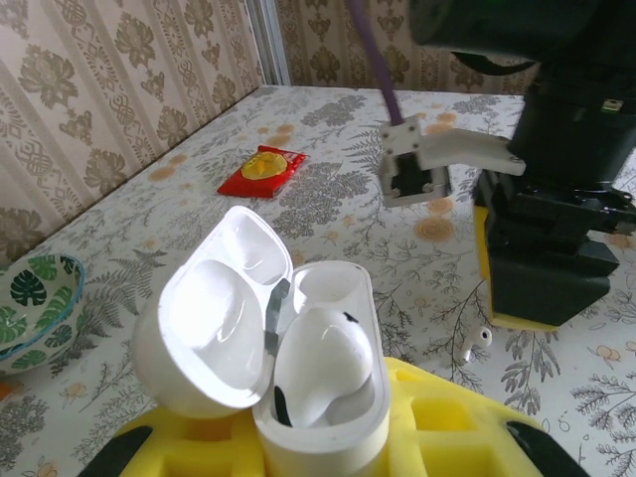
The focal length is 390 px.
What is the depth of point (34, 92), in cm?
46.3
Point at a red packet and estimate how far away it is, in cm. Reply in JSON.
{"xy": [272, 166], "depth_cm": 50.7}
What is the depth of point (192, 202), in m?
0.50
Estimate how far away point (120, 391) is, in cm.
30.7
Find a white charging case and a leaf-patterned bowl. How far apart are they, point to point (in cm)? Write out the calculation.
White charging case: at (206, 338), depth ≈ 5.7 cm
Leaf-patterned bowl: at (43, 315), depth ≈ 37.0 cm
Difference in the image plane ≈ 25.8 cm
Depth difference = 37.0 − 5.7 = 31.3 cm
Straight-line distance = √(difference in the image plane² + depth difference²) = √(25.8² + 31.3²) = 40.6 cm
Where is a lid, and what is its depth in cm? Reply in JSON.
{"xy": [220, 303], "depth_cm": 6.6}
